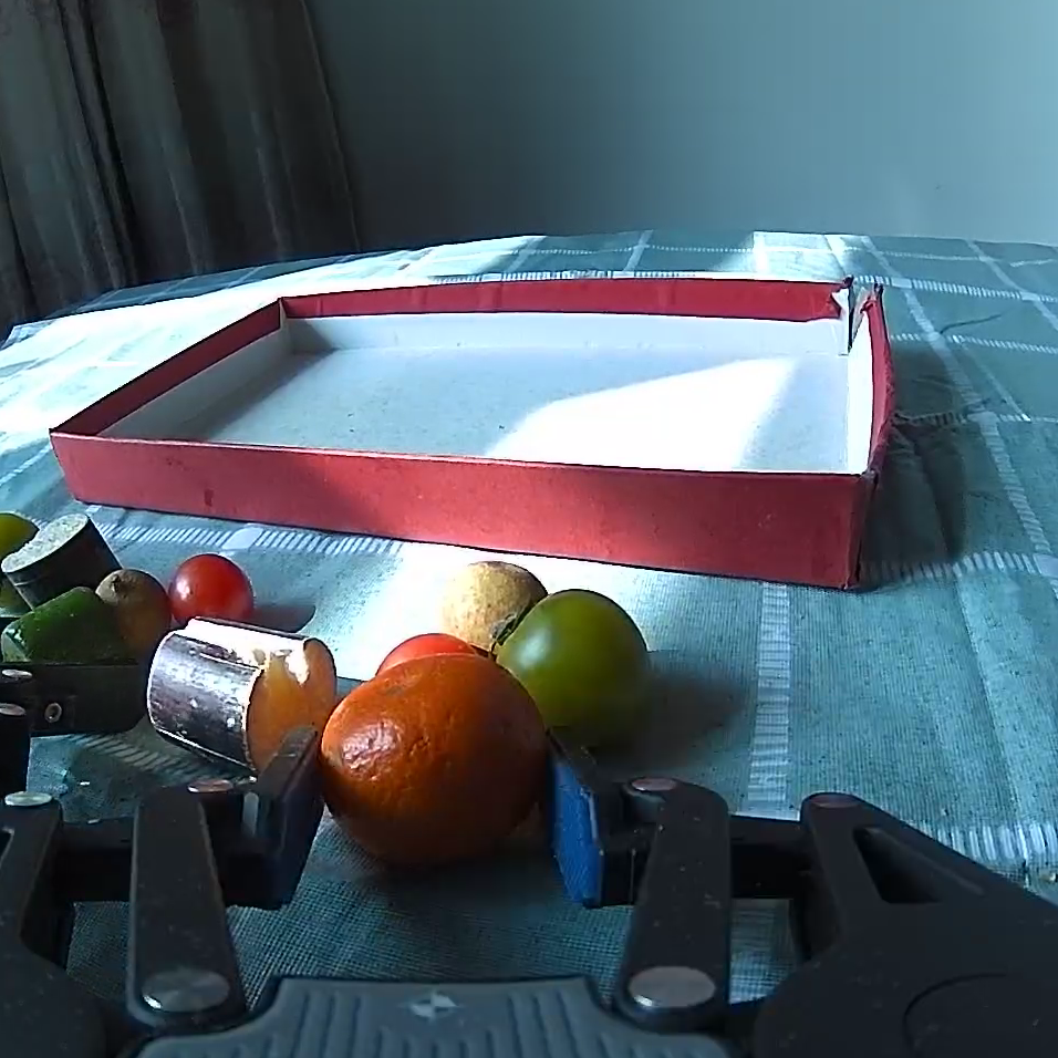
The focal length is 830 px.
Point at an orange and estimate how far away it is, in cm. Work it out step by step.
Position in the image: (436, 757)
Edges: (409, 660), (459, 859)
Size in the image = sqrt((459 - 409)^2 + (859 - 660)^2) = 205 px
Actual size: about 3.2 cm
Distance from the camera = focal length * actual size / size in the image = 830 * 3.2 / 205 = 13.0 cm
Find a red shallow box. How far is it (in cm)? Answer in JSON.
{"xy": [694, 422], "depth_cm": 30.8}
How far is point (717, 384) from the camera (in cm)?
33.3
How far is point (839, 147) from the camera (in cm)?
90.5
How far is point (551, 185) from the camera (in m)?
1.174
